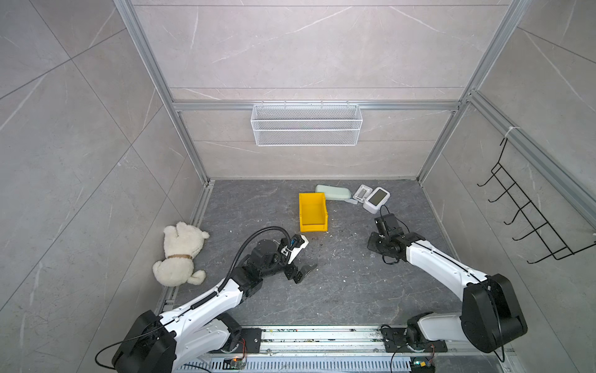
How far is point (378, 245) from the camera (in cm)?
78.5
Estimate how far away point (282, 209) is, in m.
1.108
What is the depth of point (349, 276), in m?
0.894
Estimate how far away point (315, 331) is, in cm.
78.3
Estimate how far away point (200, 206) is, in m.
1.157
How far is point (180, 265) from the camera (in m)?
0.846
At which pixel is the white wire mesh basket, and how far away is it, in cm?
(271, 129), 102.3 cm
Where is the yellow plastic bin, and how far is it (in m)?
(313, 209), 1.137 m
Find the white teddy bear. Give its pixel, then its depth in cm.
(182, 241), 88.6 cm
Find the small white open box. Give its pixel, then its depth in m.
(361, 195), 1.144 m
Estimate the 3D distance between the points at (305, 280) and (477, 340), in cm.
55.4
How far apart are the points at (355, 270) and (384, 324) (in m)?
0.205
